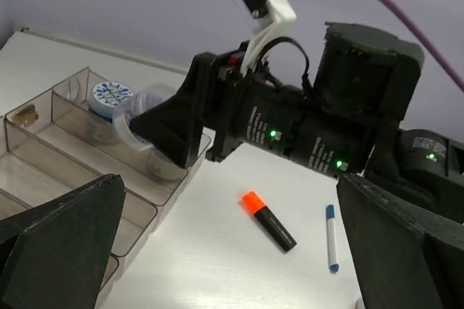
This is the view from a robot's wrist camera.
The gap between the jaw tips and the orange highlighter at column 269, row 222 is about 404 mm.
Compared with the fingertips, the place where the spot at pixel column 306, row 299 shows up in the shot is lower.
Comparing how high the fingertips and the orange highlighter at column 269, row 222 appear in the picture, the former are higher.
